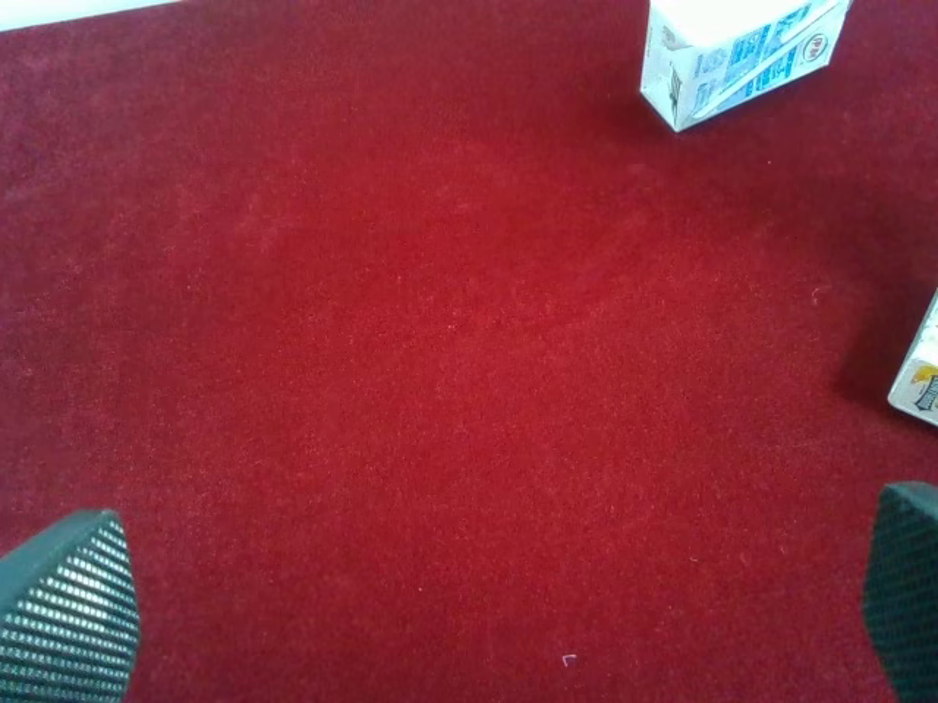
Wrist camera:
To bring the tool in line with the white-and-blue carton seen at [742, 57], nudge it right.
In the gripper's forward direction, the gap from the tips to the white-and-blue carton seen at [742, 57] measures 16.2 inches.
